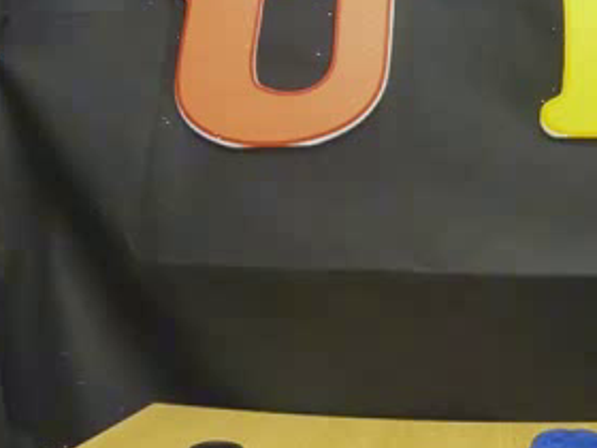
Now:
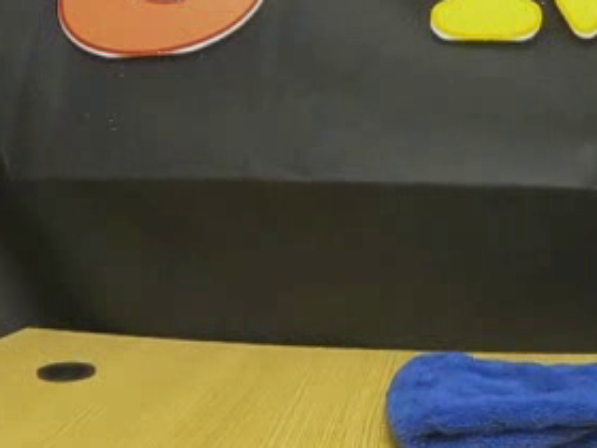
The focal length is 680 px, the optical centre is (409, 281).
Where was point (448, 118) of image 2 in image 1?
[562, 210]
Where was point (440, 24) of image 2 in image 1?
[549, 121]
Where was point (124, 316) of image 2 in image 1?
[254, 391]
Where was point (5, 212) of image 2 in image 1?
[129, 291]
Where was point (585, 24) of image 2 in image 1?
out of view
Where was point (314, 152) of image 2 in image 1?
[439, 242]
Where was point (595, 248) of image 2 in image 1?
out of view
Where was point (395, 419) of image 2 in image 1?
out of view
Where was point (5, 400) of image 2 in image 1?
out of view
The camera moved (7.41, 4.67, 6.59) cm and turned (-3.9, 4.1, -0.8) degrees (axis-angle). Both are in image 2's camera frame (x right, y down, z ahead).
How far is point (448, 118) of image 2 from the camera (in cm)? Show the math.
Same point in image 1: (562, 210)
Lens distortion: too large to triangulate
Estimated depth ≈ 63.1 cm
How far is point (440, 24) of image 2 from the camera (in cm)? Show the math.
Same point in image 1: (549, 121)
Lens distortion: too large to triangulate
Estimated depth ≈ 62.6 cm
